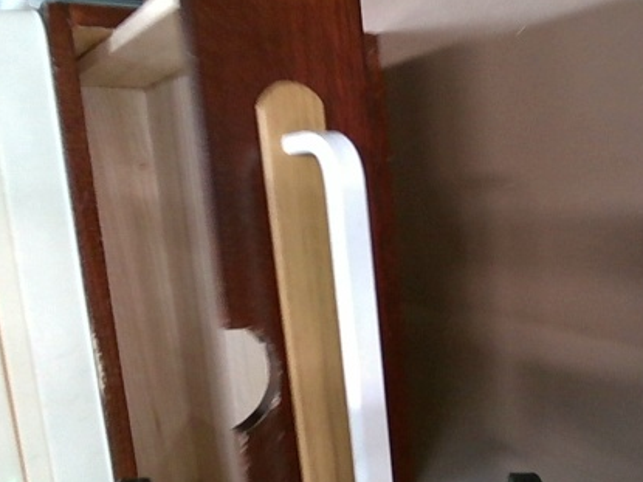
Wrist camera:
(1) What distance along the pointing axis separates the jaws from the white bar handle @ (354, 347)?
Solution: About 5.5 centimetres
